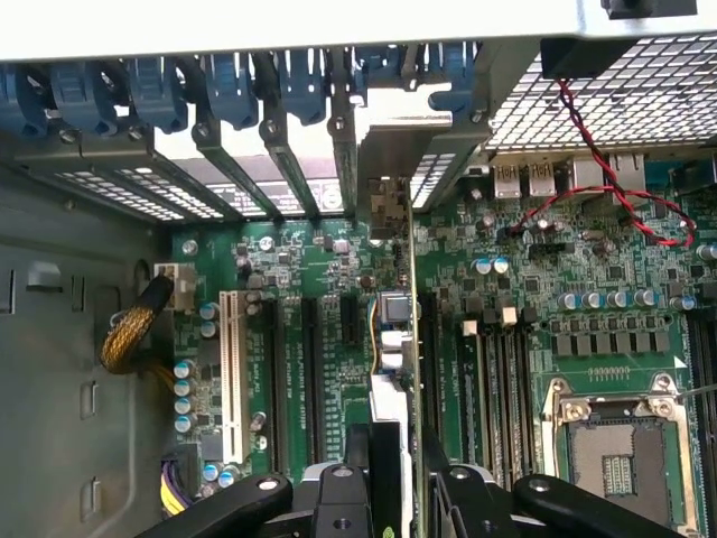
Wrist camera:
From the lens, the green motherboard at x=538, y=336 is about 23 centimetres away.
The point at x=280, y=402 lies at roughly 23 centimetres from the camera.
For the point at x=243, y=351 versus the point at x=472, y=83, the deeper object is the point at x=243, y=351.
